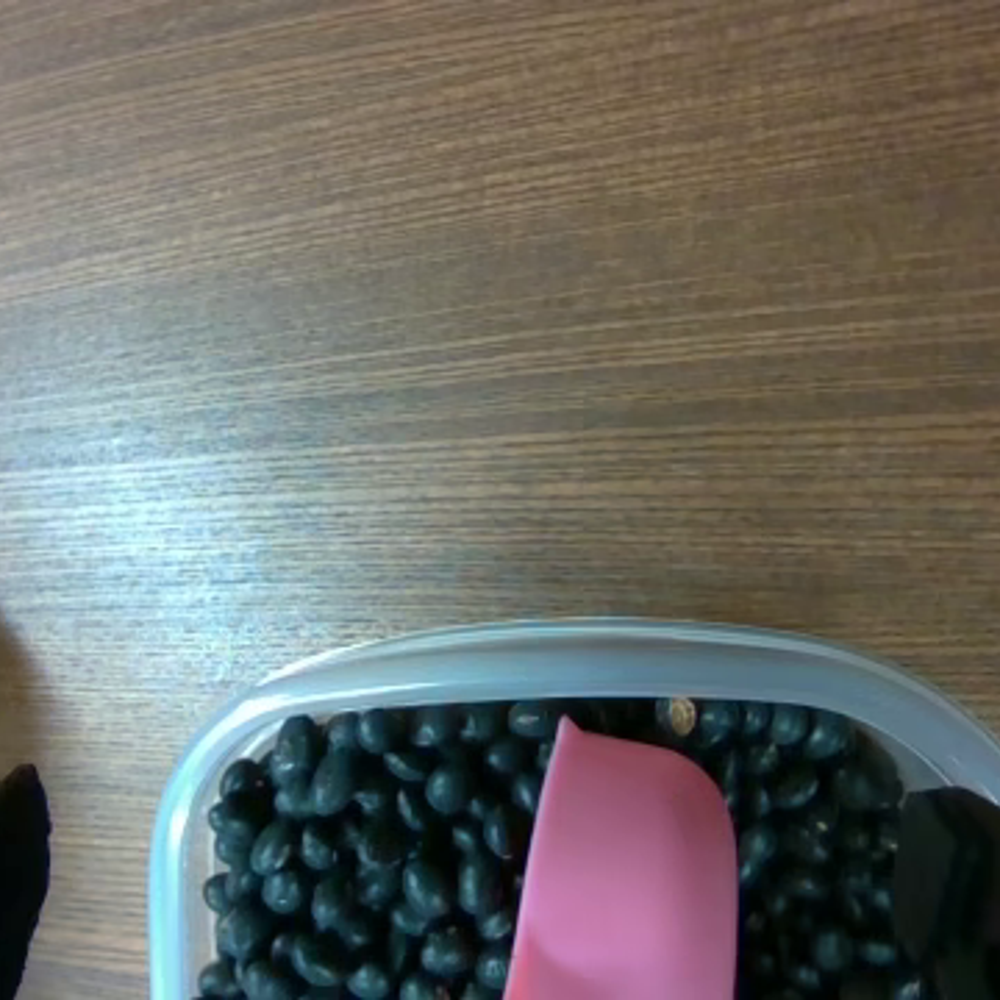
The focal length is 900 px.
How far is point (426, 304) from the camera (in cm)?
24.8
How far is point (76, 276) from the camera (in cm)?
28.9
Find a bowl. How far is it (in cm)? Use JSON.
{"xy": [601, 656], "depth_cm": 15.4}
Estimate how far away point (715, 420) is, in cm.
22.1
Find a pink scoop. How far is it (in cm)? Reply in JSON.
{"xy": [626, 904], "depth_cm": 14.2}
